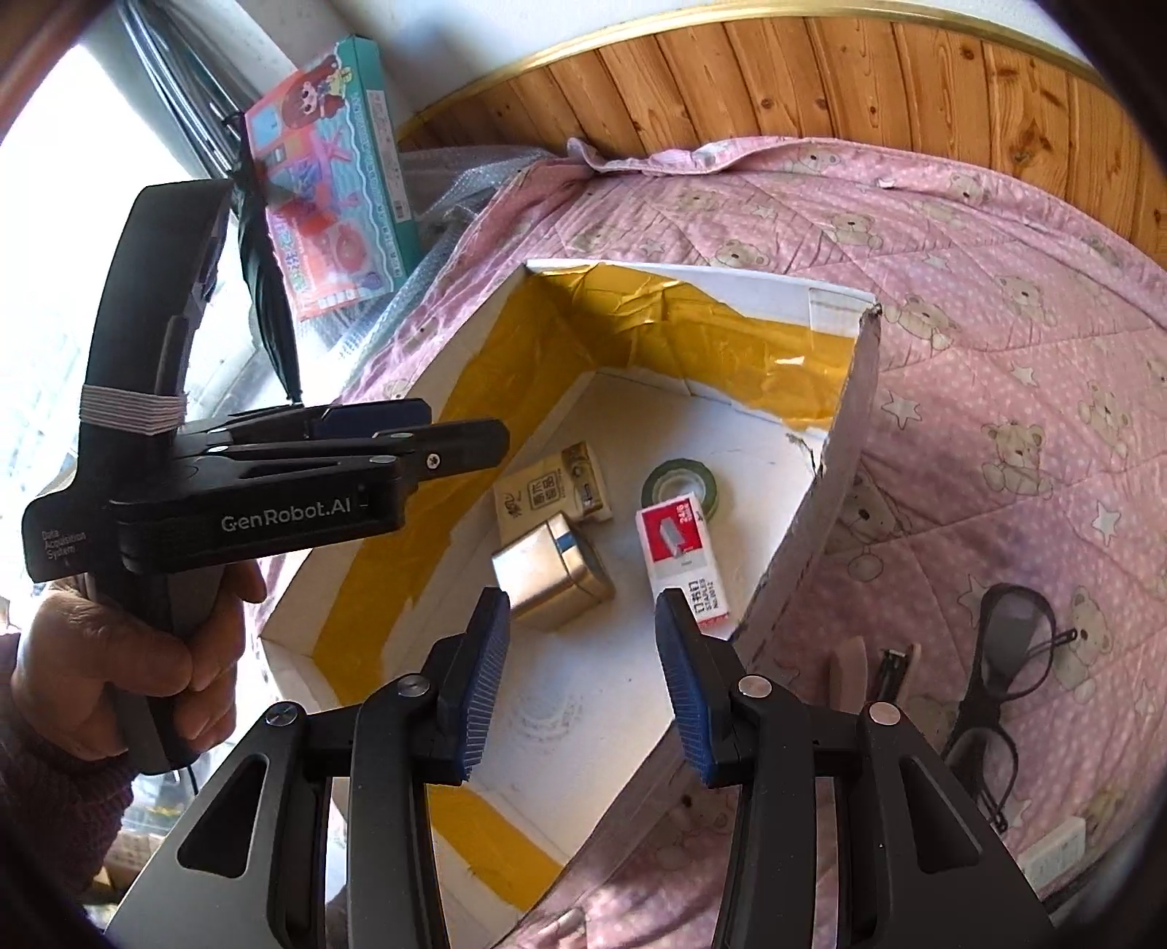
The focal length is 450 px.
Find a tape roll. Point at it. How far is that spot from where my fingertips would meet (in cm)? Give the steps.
Where the fingertips would meet: pixel (580, 608), depth ≈ 12.9 cm
Tape roll: pixel (678, 476), depth ≈ 28.0 cm
Ahead = object depth - fingertip depth = 28.0 - 12.9 = 15.1 cm
Right of the fingertips ≈ 6.3 cm
Down from the fingertips ≈ -4.2 cm
Distance = √(ahead² + right² + down²) = √(15.1² + 6.3² + (-4.2)²) = 16.9 cm
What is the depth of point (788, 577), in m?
0.138
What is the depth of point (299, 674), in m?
0.216
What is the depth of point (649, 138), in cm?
47.7
